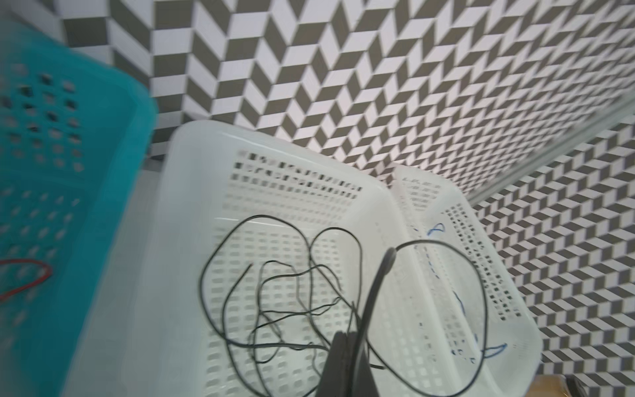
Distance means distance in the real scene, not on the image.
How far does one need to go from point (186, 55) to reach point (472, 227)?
0.595 metres

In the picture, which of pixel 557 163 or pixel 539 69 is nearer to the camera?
pixel 539 69

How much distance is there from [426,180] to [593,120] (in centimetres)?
42.7

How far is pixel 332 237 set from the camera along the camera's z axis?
0.378 metres

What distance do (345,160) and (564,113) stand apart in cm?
49.4

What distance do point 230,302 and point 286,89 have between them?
0.240 meters

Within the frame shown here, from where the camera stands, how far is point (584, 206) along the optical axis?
1.774 feet

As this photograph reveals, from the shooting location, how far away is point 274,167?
27.6 cm

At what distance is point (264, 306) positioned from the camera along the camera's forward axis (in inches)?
10.00

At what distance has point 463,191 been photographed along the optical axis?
69.8cm

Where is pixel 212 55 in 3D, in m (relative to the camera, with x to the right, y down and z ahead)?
(-0.128, -0.150, 0.221)

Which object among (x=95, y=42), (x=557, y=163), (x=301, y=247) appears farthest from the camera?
(x=557, y=163)

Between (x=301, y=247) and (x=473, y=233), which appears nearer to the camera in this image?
(x=301, y=247)

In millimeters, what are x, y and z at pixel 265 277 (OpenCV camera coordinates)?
(-92, 71, 272)

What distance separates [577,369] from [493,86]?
2.126 ft

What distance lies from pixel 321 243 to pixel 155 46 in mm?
278

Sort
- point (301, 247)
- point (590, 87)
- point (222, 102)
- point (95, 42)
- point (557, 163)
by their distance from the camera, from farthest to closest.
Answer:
point (557, 163)
point (590, 87)
point (301, 247)
point (222, 102)
point (95, 42)

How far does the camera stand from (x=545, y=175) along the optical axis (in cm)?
60.3

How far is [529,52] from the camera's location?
0.323m

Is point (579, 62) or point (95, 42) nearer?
point (95, 42)

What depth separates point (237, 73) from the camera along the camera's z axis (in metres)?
0.241

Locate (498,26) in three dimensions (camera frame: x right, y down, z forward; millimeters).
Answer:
(197, -225, 280)

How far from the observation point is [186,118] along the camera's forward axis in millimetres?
260
